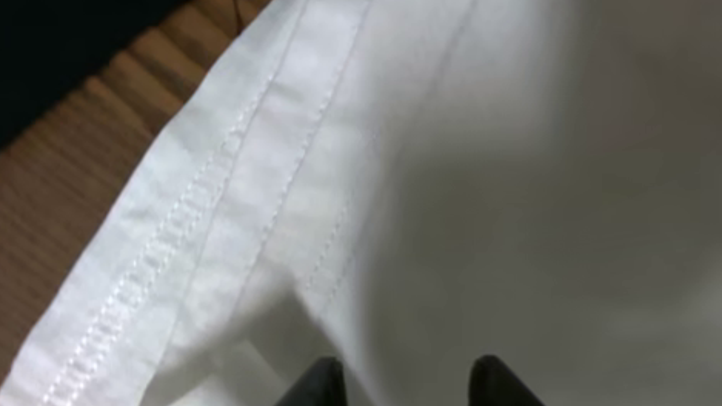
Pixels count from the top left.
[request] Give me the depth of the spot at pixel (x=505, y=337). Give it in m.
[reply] About 0.118 m.
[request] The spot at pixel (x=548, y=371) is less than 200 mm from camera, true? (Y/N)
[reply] Y.
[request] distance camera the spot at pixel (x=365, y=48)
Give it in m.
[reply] About 0.119 m.
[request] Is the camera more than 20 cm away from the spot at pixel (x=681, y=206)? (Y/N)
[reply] N.
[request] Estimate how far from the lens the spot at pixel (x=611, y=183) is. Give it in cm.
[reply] About 11.2 cm.
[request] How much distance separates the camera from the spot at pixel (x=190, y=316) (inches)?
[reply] About 5.1 in.
